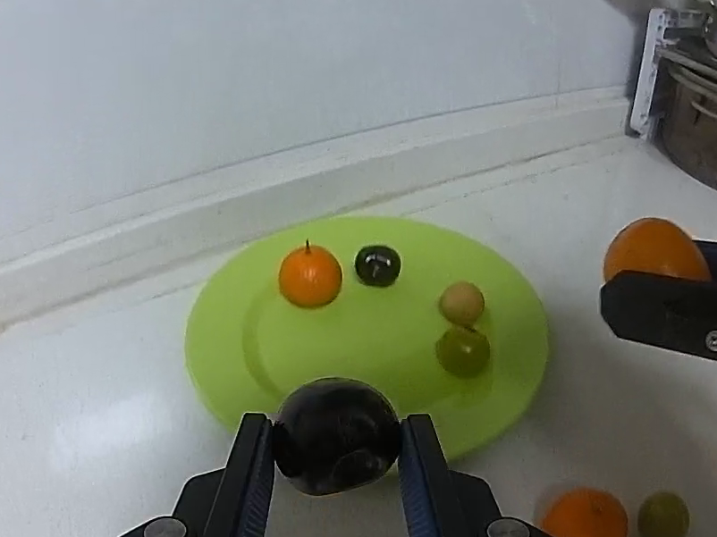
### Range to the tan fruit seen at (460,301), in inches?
About 12.8 inches.

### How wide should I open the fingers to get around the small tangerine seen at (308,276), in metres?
My estimate is 0.041 metres.

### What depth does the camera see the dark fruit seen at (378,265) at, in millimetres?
356 millimetres, roughly.

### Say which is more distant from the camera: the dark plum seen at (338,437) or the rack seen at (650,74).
The rack, I'd say.

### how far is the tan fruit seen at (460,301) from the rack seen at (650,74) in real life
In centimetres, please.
About 42.0 centimetres apart.

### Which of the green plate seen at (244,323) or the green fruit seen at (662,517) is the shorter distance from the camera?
The green fruit is nearer.

